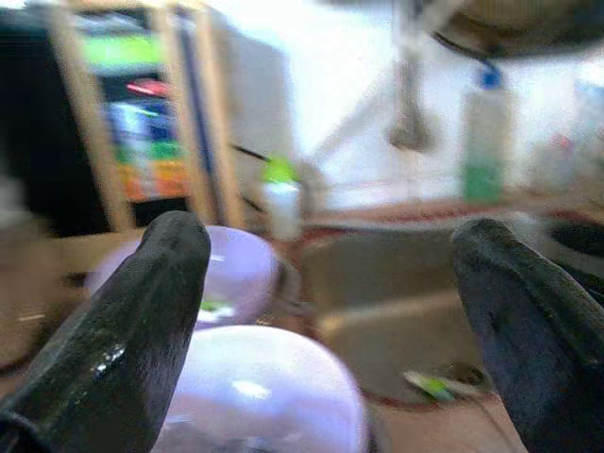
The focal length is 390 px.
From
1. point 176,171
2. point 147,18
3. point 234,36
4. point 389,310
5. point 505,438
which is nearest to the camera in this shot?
point 505,438

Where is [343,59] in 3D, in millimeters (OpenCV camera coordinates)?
(57, -242, 552)

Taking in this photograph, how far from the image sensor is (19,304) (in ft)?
1.010

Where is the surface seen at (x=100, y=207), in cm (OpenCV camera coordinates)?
(-21.7, -2.0, 40.2)

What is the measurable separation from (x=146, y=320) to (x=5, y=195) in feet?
1.090

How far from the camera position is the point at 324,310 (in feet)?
1.764

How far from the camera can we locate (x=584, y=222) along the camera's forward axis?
518mm

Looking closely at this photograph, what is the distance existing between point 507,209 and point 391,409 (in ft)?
1.454

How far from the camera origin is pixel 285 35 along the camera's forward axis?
1.738 feet

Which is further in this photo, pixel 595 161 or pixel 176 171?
pixel 595 161

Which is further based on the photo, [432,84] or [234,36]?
[432,84]

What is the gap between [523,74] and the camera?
606 millimetres

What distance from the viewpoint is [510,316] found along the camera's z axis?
0.075 m

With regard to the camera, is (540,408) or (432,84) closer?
(540,408)

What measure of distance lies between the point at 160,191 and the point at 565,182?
23.27 inches

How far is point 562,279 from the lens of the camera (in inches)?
2.75

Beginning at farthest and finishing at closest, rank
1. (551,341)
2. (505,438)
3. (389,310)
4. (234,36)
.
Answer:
(389,310)
(234,36)
(505,438)
(551,341)

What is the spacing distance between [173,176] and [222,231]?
0.288ft

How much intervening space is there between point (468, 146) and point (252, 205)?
0.351 meters

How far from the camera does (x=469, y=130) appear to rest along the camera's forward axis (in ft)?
1.918

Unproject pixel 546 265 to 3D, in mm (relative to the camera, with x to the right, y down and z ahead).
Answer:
(48, 8, 74)

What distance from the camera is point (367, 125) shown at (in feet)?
1.930

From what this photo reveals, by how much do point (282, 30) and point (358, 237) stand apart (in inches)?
12.19
